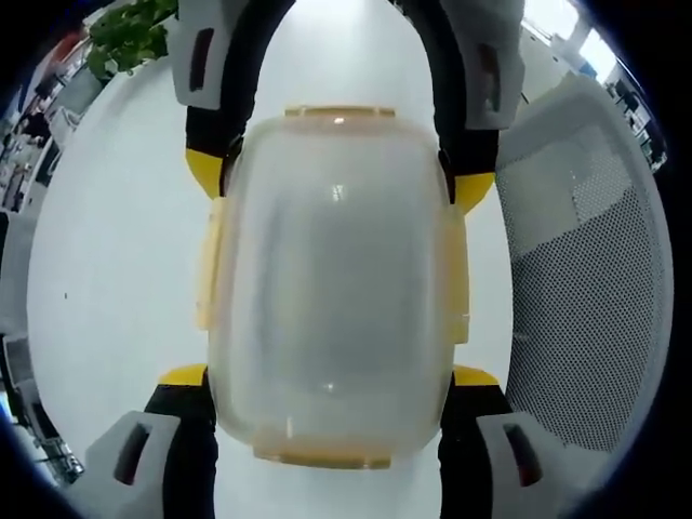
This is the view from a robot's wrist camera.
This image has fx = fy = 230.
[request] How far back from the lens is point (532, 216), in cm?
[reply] 16.9 cm
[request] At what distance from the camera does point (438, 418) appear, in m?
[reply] 0.073 m
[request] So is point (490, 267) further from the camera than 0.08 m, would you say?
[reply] Yes
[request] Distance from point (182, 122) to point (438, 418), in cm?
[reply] 37.8 cm
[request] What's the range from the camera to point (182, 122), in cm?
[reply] 20.7 cm
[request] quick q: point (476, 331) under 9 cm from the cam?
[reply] No
